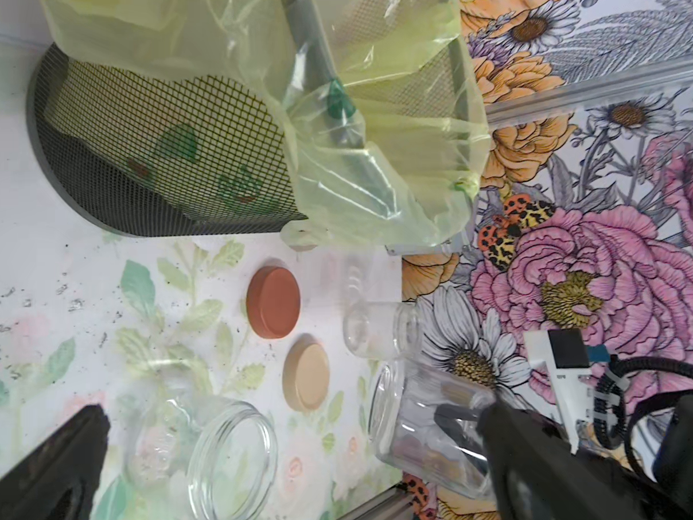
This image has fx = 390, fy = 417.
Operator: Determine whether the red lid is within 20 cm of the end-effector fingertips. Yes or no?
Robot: no
